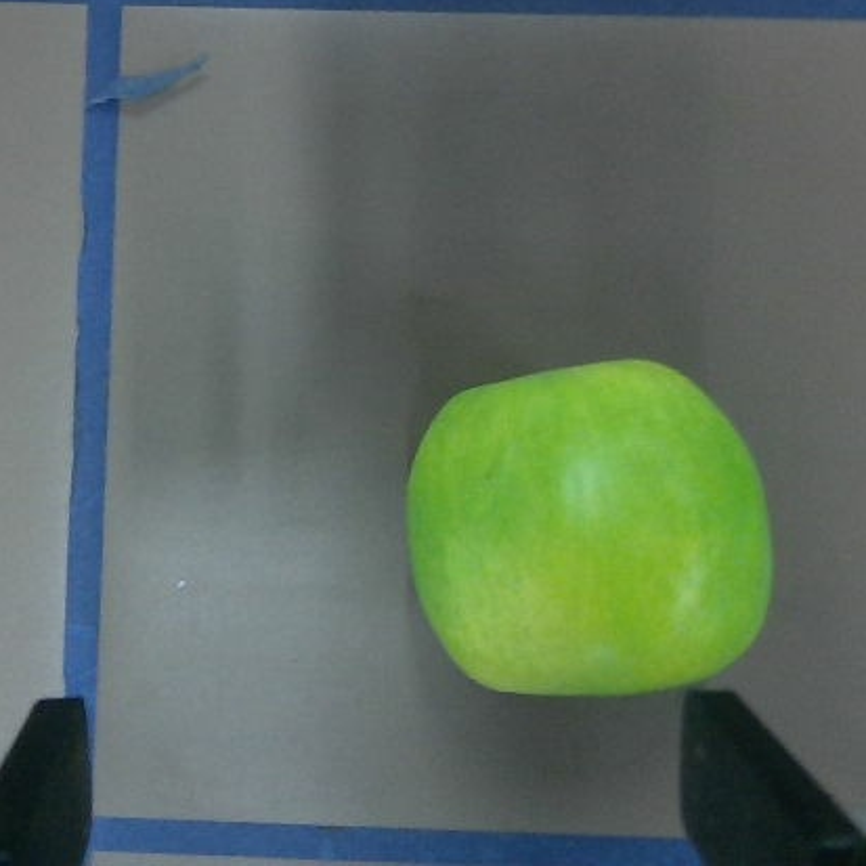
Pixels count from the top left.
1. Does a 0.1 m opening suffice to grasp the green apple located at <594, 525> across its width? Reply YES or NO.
YES
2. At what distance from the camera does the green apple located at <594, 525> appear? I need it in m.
0.197 m
